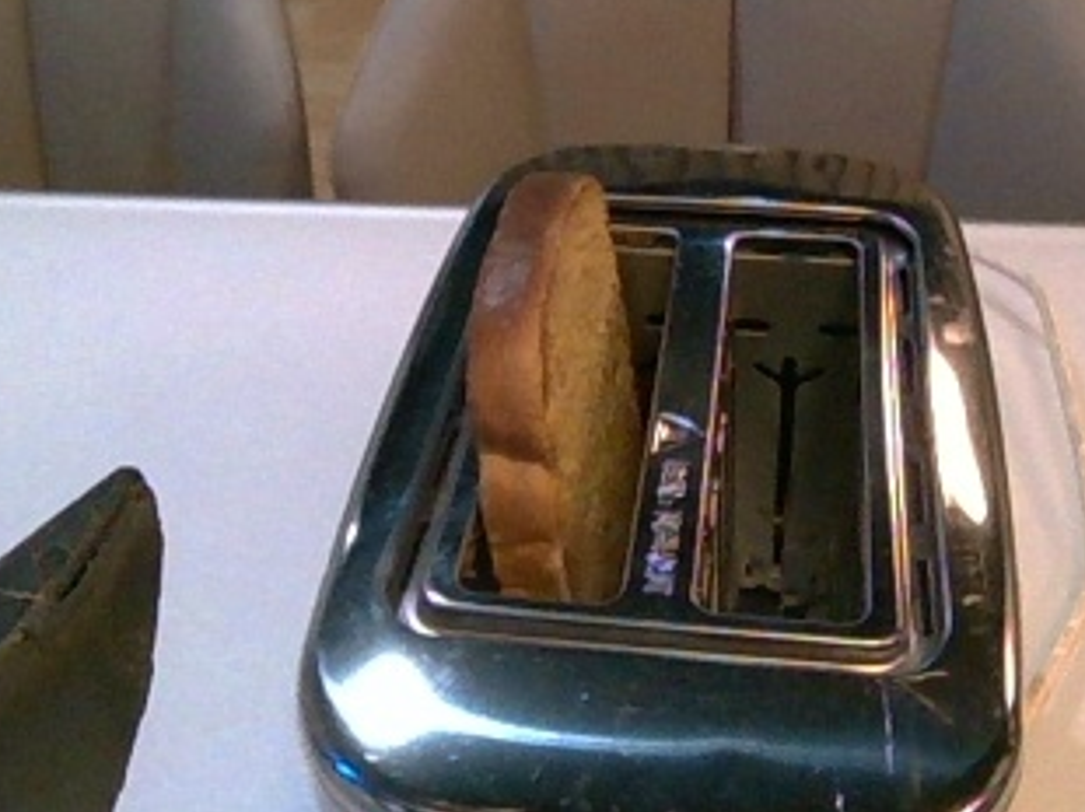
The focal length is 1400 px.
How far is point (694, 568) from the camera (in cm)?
31.3
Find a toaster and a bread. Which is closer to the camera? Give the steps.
Toaster: pixel (691, 810), depth: about 26.8 cm
Bread: pixel (551, 337), depth: about 33.2 cm
Depths: 26.8 < 33.2
Answer: toaster
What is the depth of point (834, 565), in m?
0.343
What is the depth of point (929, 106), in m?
0.915
